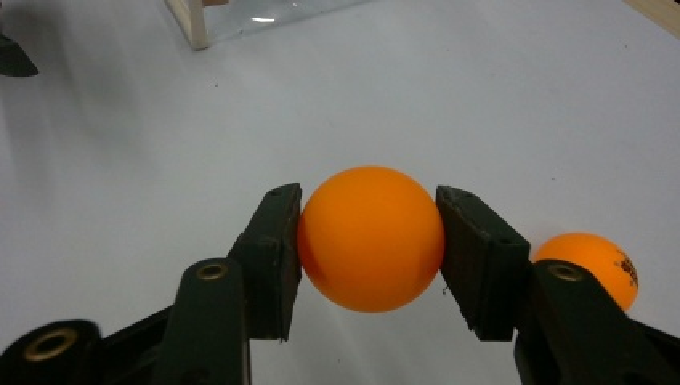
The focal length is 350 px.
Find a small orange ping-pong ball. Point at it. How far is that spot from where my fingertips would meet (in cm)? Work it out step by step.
Where the fingertips would meet: pixel (367, 212), depth ≈ 11.2 cm
Small orange ping-pong ball: pixel (369, 228), depth ≈ 7.9 cm
Ahead = object depth - fingertip depth = 7.9 - 11.2 = -3.3 cm
Right of the fingertips ≈ -0.2 cm
Down from the fingertips ≈ 0.2 cm
Straight-line distance = √(ahead² + right² + down²) = √((-3.3)² + (-0.2)² + 0.2²) = 3.3 cm
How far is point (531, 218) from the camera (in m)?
0.191
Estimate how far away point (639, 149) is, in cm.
22.2
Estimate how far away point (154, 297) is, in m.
0.158
